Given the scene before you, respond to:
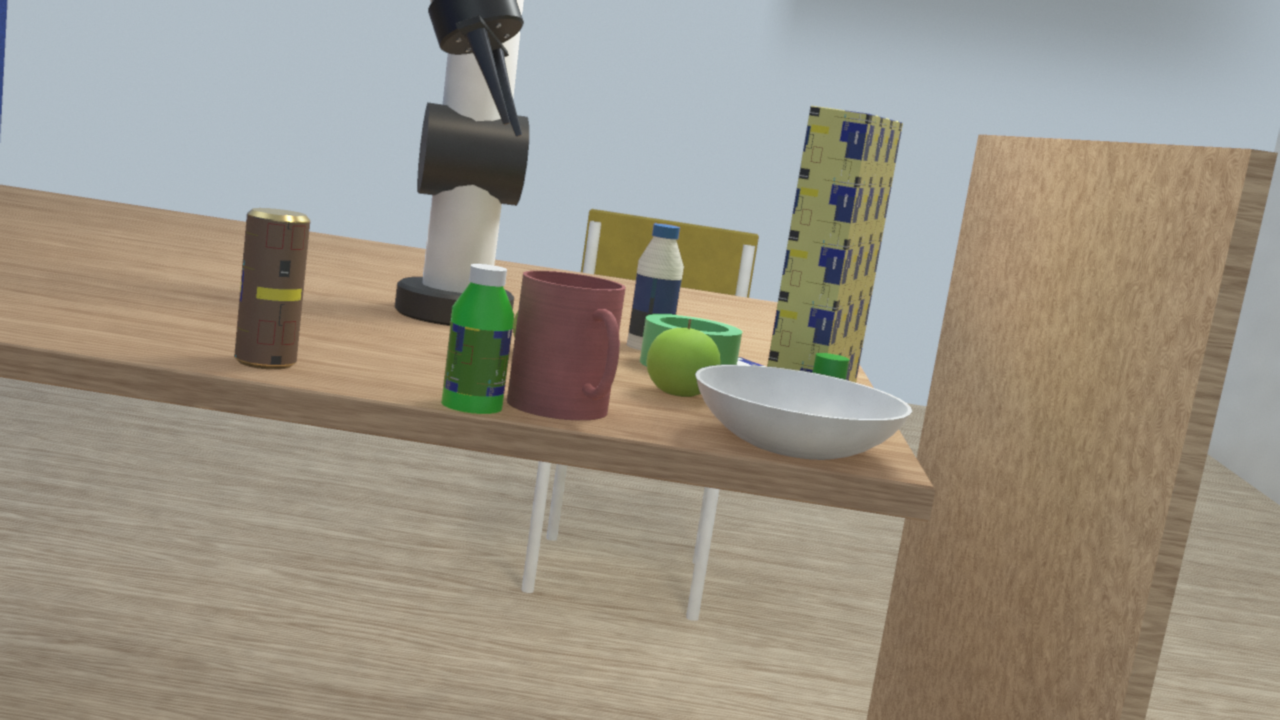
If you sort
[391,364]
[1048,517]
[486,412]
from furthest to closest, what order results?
[1048,517] → [391,364] → [486,412]

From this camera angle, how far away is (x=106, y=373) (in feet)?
3.554

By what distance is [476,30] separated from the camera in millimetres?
1135

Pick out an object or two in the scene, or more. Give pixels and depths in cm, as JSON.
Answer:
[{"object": "bottle", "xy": [479, 344], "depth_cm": 107.0}, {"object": "bowl", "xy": [804, 398], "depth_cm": 120.4}]

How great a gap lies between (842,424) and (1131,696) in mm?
334

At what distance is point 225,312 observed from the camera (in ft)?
4.409

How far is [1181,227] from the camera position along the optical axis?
111.1 centimetres

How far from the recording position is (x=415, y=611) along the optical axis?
277.1cm

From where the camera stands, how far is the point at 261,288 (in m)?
1.109

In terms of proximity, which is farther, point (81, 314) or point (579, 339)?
point (81, 314)

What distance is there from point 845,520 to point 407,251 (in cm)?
221.6

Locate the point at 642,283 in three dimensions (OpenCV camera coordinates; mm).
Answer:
(3, -86, 1467)

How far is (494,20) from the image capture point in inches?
45.08

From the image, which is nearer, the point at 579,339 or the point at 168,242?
the point at 579,339

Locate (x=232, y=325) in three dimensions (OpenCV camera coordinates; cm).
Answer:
(-40.1, -3.4, 128.6)

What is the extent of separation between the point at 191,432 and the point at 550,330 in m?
2.993

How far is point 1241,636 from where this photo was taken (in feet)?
11.114

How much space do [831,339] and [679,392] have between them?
0.525ft
